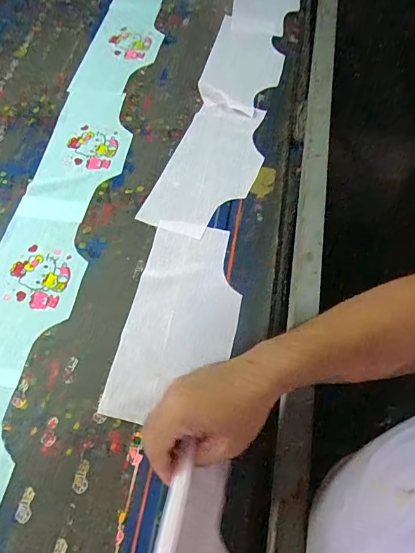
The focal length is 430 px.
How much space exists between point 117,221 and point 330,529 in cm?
45.5

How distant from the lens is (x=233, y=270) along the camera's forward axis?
0.583 meters

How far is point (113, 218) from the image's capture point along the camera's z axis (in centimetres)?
61.9

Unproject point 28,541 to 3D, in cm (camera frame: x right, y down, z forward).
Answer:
(-18.4, 27.2, 42.3)

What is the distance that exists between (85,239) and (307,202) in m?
0.333

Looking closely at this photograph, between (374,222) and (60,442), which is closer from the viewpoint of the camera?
(60,442)

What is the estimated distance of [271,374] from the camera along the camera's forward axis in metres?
0.392

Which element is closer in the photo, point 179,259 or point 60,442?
point 60,442

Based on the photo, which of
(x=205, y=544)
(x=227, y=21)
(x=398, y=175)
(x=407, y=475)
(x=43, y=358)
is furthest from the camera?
(x=398, y=175)

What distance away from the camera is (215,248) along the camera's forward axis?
592mm

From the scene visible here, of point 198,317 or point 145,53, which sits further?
point 145,53

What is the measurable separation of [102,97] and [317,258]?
18.45 inches

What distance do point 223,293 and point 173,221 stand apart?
13.5 cm

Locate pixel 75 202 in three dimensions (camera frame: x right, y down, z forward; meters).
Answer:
(-0.199, -0.111, 0.636)

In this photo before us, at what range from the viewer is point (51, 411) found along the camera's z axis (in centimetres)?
48.6

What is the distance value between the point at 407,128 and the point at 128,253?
838 millimetres

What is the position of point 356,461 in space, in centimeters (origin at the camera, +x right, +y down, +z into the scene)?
(14.3, 17.9, 41.4)

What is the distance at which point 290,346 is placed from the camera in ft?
1.356

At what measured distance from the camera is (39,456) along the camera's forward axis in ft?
1.519

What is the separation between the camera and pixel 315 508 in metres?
0.426

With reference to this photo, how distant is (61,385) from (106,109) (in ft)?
1.569

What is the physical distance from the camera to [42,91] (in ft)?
2.488

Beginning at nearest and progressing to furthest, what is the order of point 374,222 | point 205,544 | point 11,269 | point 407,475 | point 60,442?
point 407,475 < point 205,544 < point 60,442 < point 11,269 < point 374,222
